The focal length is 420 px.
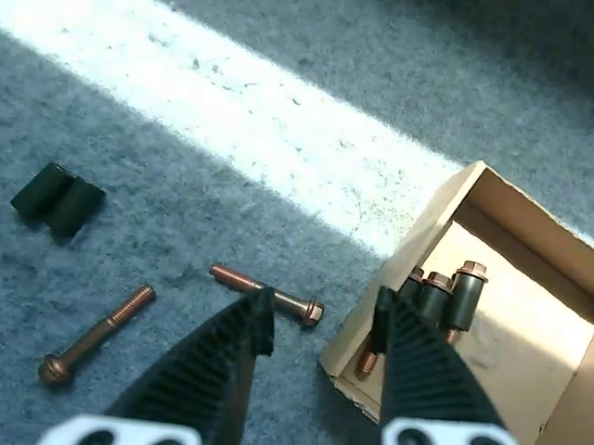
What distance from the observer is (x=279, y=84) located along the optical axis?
0.292 meters

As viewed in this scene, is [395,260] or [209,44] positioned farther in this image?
[209,44]

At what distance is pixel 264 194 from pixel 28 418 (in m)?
0.191

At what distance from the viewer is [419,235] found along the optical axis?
9.99 inches

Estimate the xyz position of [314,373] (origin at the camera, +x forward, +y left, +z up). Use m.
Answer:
(0.264, -0.004, -0.095)

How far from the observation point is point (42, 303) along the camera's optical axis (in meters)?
0.251

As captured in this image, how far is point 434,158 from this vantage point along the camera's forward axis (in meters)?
0.298

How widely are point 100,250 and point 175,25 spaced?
0.161 meters

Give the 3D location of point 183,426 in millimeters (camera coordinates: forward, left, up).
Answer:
(76, 22, -37)

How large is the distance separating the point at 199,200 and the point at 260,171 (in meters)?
0.044

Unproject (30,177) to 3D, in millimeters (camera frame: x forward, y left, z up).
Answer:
(261, 173, 28)

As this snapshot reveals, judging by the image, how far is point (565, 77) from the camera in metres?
0.324

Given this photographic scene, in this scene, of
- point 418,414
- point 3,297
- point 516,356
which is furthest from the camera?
point 516,356

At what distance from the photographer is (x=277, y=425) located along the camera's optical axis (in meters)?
0.256

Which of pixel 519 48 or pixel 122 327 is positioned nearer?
pixel 122 327

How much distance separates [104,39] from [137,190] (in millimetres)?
107

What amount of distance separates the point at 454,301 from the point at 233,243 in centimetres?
14.6

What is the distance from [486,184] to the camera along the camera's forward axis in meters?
0.263

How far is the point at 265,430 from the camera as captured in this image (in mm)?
255

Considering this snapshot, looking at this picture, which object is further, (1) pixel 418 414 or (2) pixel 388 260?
(2) pixel 388 260

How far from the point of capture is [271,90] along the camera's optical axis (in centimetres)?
29.1

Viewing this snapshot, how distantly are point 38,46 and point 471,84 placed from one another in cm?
30.1

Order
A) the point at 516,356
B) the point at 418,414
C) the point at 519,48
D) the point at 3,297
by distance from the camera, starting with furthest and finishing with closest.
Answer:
the point at 519,48 > the point at 516,356 > the point at 3,297 > the point at 418,414
